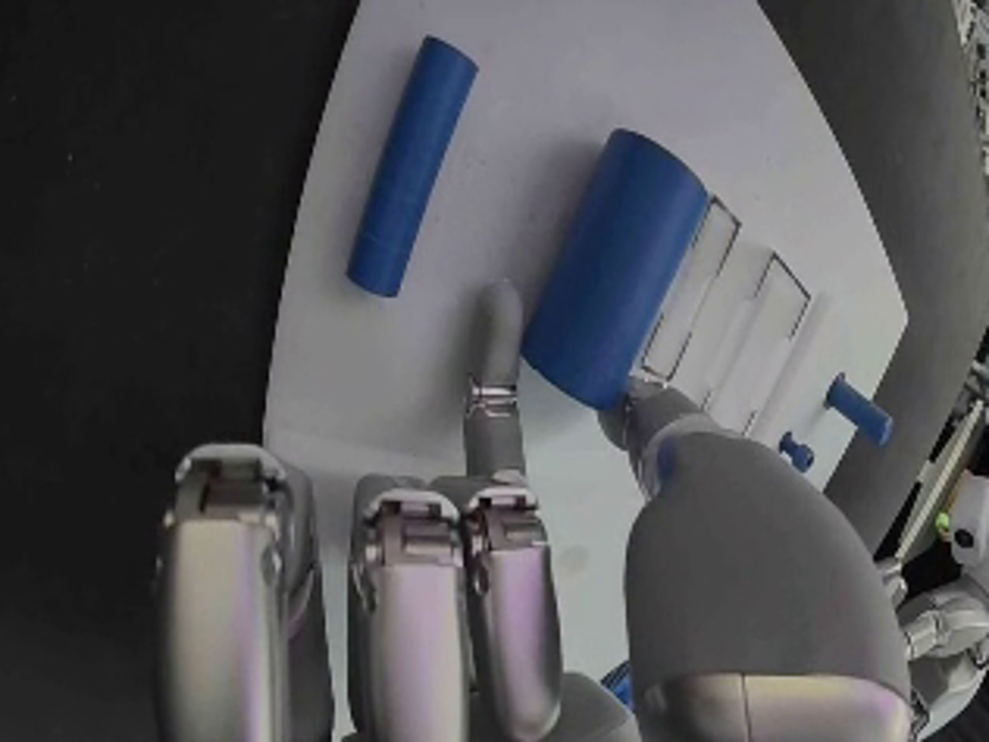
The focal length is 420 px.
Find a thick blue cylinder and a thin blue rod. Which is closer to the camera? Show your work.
Thick blue cylinder: pixel (611, 264), depth ≈ 10.9 cm
Thin blue rod: pixel (411, 164), depth ≈ 8.5 cm
Comparison: 8.5 < 10.9
Closer to the camera: thin blue rod
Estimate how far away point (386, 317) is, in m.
0.112
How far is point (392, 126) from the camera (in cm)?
8.5
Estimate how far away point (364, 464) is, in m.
0.128
